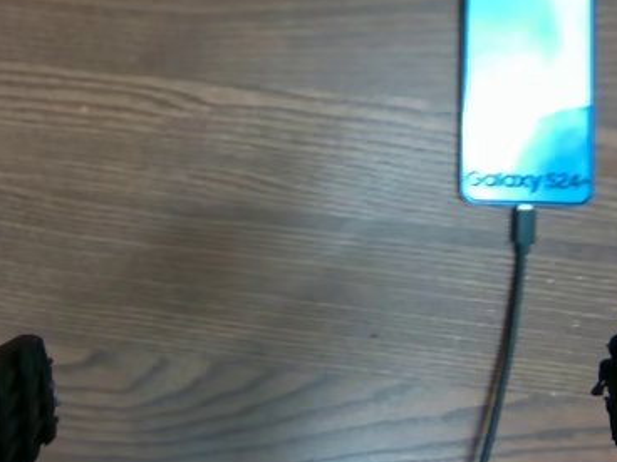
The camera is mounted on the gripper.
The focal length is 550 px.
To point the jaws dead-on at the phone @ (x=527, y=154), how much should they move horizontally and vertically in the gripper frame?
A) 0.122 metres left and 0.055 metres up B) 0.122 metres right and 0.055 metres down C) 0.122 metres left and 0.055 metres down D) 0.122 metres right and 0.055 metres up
B) 0.122 metres right and 0.055 metres down
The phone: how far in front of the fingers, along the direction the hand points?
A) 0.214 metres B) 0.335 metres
A) 0.214 metres
